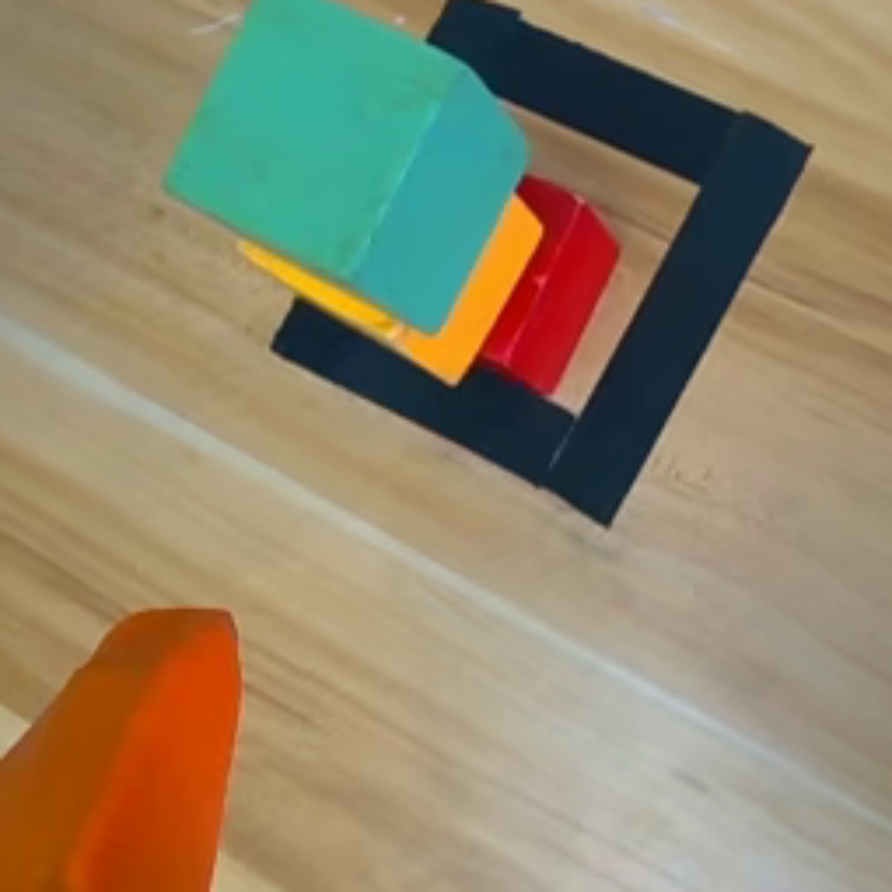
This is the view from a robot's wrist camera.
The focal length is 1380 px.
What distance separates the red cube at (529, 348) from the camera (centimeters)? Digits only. 30.7
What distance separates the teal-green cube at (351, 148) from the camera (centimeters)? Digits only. 22.1
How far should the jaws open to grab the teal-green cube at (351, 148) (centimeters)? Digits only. 5.2
